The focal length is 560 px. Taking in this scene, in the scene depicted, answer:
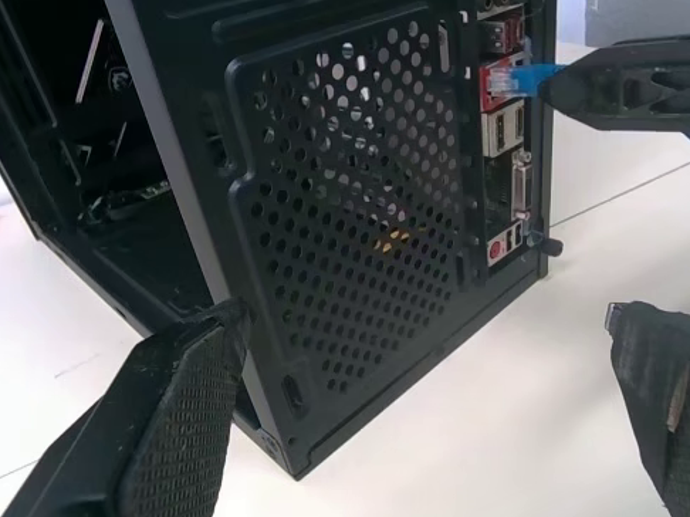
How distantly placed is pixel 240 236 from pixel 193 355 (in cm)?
10.2

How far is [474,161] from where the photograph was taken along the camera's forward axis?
246mm

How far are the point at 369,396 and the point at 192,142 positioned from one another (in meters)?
0.138

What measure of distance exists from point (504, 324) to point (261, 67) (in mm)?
188

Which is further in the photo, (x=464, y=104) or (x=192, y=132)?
(x=464, y=104)

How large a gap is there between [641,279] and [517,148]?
0.110m

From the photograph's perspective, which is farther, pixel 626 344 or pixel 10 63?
pixel 10 63

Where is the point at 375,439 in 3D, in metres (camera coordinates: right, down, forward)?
(0.014, 0.080, 0.243)

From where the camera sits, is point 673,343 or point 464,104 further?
point 464,104

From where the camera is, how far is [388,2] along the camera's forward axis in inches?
7.43

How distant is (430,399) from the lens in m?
0.256

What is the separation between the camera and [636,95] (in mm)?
182

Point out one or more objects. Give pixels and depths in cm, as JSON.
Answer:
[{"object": "port", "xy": [487, 98], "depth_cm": 24.0}]

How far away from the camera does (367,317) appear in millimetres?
229

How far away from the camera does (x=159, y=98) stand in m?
0.153

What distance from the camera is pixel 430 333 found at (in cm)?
26.2

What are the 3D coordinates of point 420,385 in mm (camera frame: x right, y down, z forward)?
(36, 61, 265)

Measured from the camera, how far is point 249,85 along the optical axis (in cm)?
16.6
